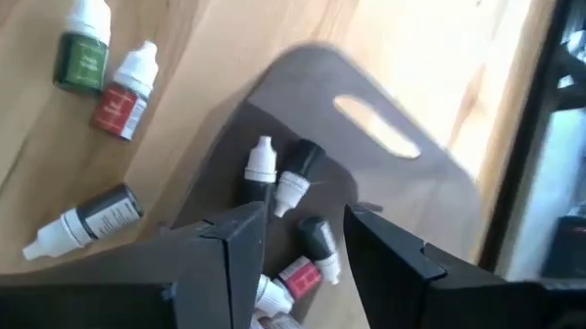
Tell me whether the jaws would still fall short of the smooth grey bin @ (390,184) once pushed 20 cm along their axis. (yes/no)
no
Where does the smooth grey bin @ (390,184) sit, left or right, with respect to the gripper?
right
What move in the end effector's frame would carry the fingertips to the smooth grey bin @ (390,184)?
right 7.6 cm; down 4.7 cm; forward 12.7 cm
